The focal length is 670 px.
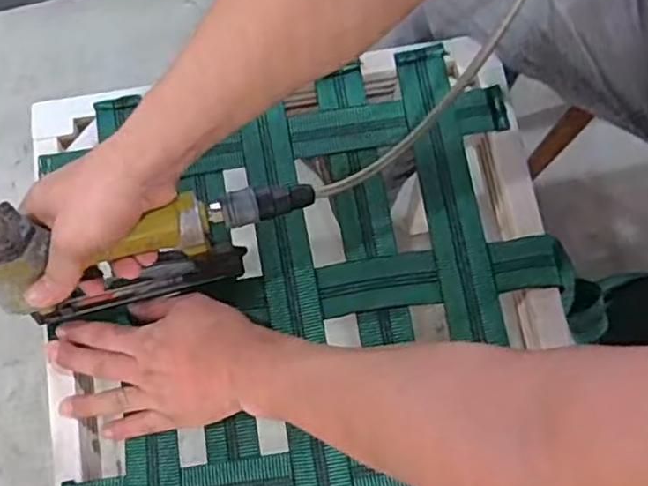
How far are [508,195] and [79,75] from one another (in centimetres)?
83.3

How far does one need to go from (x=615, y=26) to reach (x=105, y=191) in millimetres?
403

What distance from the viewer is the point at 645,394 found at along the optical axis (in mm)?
287

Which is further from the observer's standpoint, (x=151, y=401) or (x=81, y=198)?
(x=151, y=401)

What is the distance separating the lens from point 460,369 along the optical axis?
0.378 metres

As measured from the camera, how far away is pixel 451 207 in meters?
0.609

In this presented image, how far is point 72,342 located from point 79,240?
14.1cm

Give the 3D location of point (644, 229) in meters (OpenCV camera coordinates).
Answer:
(0.481, -0.017, 1.072)

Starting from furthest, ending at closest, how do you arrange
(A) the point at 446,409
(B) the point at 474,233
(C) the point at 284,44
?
(B) the point at 474,233 > (C) the point at 284,44 > (A) the point at 446,409

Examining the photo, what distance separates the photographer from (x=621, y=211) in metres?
1.090

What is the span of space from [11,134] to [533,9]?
0.850 metres

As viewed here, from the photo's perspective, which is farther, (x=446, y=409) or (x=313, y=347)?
(x=313, y=347)

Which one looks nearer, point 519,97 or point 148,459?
point 148,459

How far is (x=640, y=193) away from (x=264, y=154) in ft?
2.397

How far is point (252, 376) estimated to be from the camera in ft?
1.520

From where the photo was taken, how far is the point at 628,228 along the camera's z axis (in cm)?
107.5

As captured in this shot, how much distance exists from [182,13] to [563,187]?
71.4 cm

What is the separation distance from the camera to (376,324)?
1.864ft

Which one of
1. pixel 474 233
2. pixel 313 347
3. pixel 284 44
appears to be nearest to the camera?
pixel 284 44

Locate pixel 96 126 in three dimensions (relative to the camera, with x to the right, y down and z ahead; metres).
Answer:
(-0.216, -0.110, 0.620)

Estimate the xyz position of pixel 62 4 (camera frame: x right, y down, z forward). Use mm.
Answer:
(-482, -437, 1209)

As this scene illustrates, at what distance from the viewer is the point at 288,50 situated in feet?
1.344

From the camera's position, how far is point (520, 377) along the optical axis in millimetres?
344
